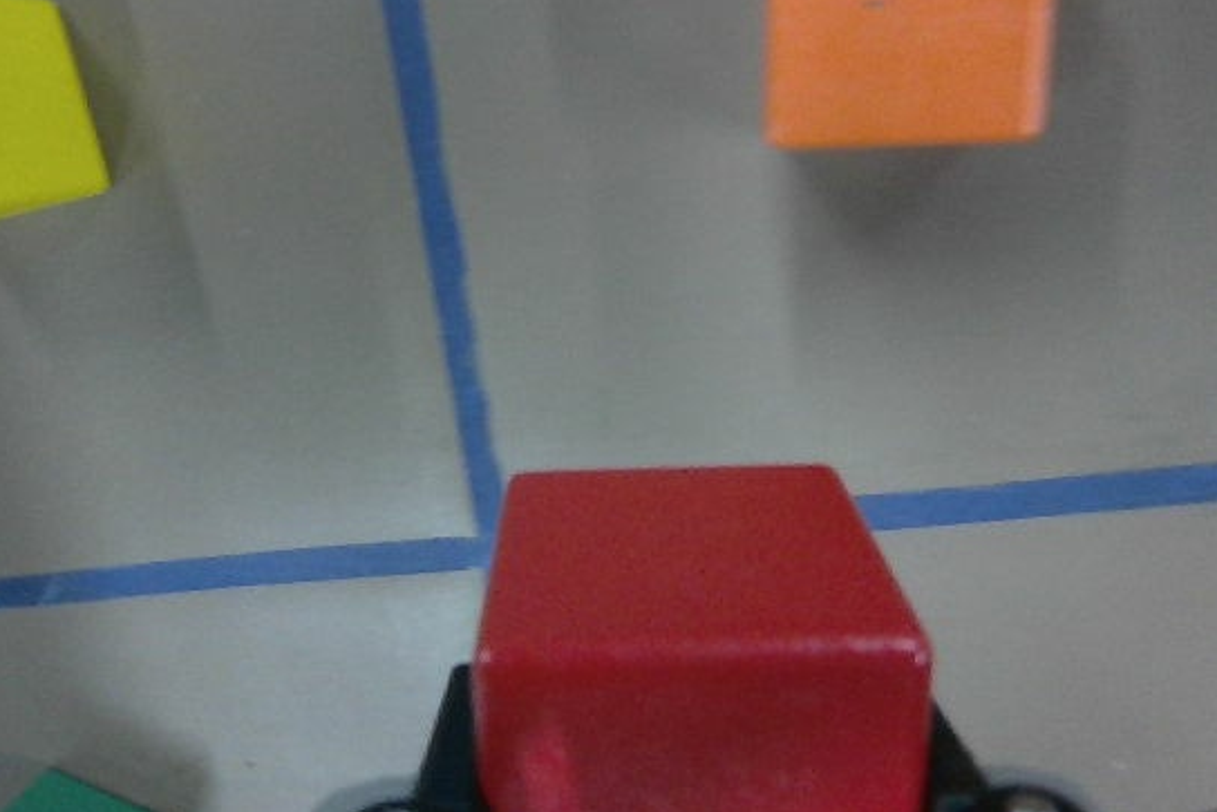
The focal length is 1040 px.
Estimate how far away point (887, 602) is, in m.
0.12
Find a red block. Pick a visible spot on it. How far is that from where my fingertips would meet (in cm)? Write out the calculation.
Where the fingertips would meet: at (678, 714), depth: about 16.0 cm
Red block: at (703, 669), depth: about 11.2 cm
Ahead = object depth - fingertip depth = 11.2 - 16.0 = -4.8 cm
Right of the fingertips: about -0.1 cm
Down from the fingertips: about -2.2 cm
Straight-line distance = sqrt(ahead^2 + right^2 + down^2) = sqrt((-4.8)^2 + (-0.1)^2 + (-2.2)^2) = 5.3 cm
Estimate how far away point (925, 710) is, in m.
0.12
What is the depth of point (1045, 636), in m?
0.26
